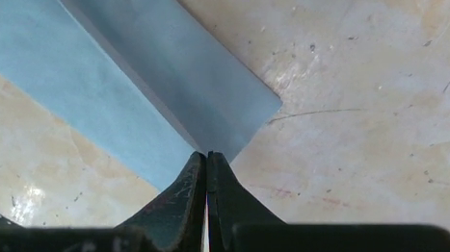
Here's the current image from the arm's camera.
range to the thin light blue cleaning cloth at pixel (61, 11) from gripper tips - 87 millimeters
